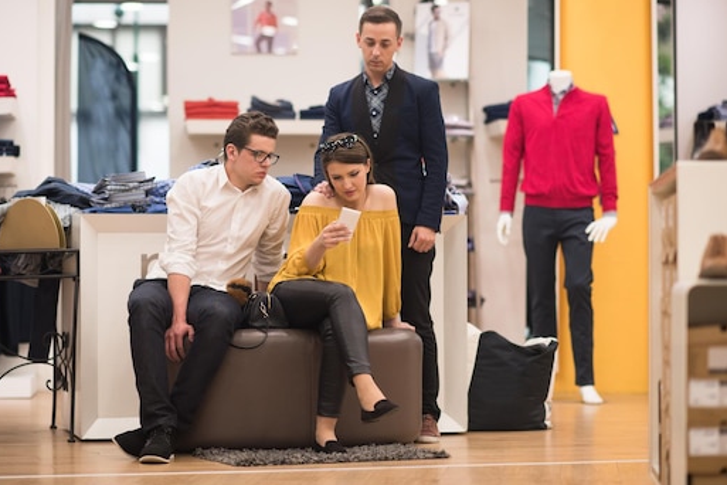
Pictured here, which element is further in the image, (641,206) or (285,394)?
(641,206)

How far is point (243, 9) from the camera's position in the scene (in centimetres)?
841

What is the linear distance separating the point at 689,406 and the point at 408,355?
1.91 metres

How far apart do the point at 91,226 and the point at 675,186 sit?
99.6 inches

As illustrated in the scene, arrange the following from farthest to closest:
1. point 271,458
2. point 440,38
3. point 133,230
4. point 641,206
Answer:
point 440,38, point 641,206, point 133,230, point 271,458

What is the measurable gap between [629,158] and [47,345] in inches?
129

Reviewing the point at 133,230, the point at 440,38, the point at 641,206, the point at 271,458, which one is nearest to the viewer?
the point at 271,458

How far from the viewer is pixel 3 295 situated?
725cm

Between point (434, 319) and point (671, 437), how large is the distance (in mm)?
2091

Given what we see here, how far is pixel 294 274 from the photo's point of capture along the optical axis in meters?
4.43

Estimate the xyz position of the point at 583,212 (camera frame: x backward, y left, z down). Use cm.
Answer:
(-657, -105, -15)

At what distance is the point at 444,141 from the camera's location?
187 inches

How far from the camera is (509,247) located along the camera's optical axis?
27.5ft

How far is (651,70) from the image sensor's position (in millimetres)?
7022

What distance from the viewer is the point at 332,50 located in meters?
8.41

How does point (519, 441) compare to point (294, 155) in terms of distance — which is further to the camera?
point (294, 155)

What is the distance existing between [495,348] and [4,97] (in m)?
3.51

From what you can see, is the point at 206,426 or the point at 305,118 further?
the point at 305,118

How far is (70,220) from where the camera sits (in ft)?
16.9

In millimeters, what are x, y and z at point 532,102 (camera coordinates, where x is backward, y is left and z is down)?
(-6720, -828, -685)

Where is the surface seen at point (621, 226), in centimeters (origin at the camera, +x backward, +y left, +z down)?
(-703, -132, -8)

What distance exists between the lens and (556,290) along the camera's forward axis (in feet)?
22.1

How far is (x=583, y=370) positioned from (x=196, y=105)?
2957 millimetres
